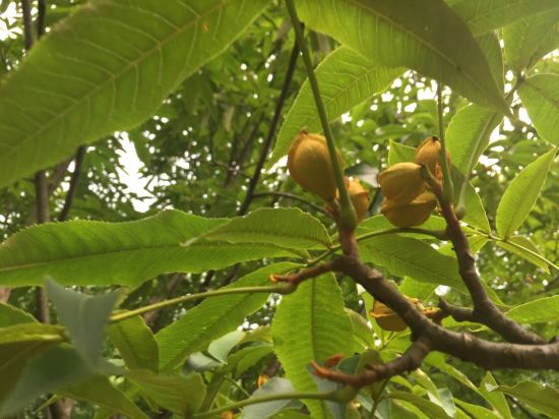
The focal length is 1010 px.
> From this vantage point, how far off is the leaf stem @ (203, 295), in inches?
13.3 in
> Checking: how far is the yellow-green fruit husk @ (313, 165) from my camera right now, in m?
0.355 m
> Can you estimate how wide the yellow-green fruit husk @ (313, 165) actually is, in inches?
0.7 in
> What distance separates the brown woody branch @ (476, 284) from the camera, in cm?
36.0 cm
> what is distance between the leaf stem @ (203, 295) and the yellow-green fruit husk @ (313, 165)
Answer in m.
0.060 m
